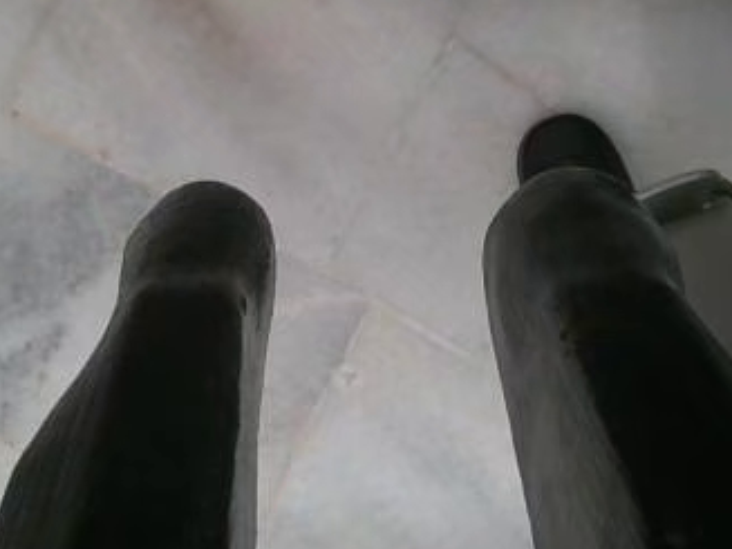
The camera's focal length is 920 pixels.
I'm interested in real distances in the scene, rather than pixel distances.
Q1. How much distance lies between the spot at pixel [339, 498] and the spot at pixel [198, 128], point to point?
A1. around 28.4 cm

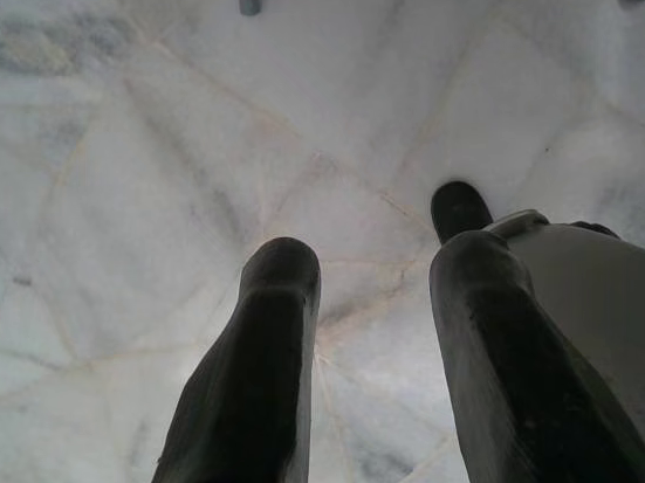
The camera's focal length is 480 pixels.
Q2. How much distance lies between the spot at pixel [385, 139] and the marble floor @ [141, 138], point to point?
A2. around 32.9 cm

